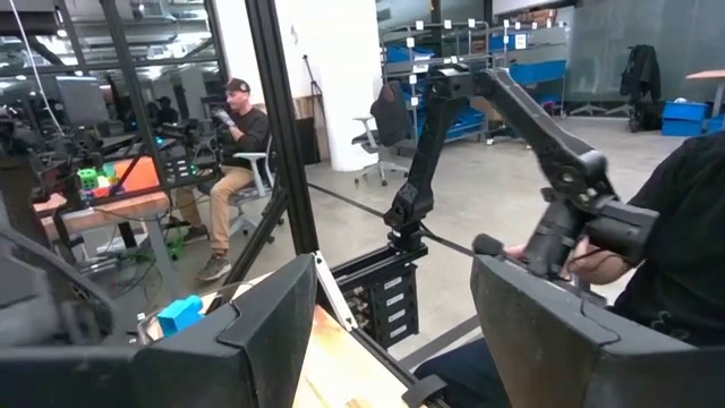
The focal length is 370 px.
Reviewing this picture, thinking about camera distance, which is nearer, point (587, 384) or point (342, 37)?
point (587, 384)

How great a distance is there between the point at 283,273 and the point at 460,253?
265.5 centimetres

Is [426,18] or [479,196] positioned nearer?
[479,196]

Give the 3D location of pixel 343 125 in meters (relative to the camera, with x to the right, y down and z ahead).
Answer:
(-0.256, -1.001, 4.469)

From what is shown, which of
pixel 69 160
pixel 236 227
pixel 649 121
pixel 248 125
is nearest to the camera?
pixel 69 160

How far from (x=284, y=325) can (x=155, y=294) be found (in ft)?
7.81

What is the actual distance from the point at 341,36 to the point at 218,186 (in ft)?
8.42

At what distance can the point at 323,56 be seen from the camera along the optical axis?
4196 millimetres

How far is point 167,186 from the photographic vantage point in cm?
178.1

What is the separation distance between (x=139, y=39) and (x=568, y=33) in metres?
5.58

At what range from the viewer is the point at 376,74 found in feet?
14.71

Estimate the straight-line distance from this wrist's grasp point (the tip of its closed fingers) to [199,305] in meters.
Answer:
0.51

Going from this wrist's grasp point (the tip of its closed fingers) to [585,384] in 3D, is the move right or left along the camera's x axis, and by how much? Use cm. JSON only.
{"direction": "right", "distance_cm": 2.6}

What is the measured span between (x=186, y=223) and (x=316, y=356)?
9.403ft

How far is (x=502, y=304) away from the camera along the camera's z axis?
0.09 metres

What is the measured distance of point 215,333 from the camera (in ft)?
0.20

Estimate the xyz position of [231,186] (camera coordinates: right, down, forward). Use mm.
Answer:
(-947, -150, 2605)

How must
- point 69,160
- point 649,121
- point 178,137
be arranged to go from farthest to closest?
point 649,121 > point 178,137 > point 69,160

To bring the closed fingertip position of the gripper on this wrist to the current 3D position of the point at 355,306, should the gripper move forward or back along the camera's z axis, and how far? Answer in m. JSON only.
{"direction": "forward", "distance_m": 0.662}

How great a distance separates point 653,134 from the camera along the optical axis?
15.432 feet

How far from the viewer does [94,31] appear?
3.25 meters

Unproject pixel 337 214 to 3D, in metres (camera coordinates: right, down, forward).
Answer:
(-0.261, 0.067, 3.447)

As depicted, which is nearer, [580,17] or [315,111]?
[315,111]

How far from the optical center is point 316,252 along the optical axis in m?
0.68

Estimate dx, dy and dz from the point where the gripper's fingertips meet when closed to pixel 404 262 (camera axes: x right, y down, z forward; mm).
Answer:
(77, 101, 694)

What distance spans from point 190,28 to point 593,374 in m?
4.87

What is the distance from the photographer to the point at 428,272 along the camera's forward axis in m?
2.44
